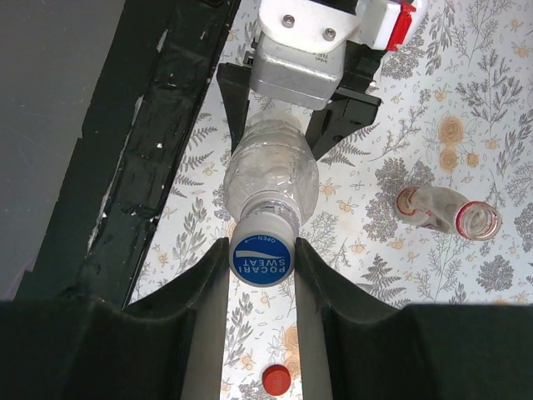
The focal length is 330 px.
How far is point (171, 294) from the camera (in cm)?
8.3
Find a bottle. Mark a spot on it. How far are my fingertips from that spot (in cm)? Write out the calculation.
Where the fingertips would meet: pixel (263, 245), depth ≈ 14.9 cm
Bottle: pixel (439, 208), depth ≈ 36.3 cm
Ahead = object depth - fingertip depth = 36.3 - 14.9 = 21.4 cm
Right of the fingertips ≈ 19.4 cm
Down from the fingertips ≈ -1.3 cm
Straight-line distance = √(ahead² + right² + down²) = √(21.4² + 19.4² + (-1.3)²) = 28.9 cm
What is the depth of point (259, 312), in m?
0.45
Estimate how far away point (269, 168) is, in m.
0.17
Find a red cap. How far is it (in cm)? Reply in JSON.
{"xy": [276, 375], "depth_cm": 44.9}
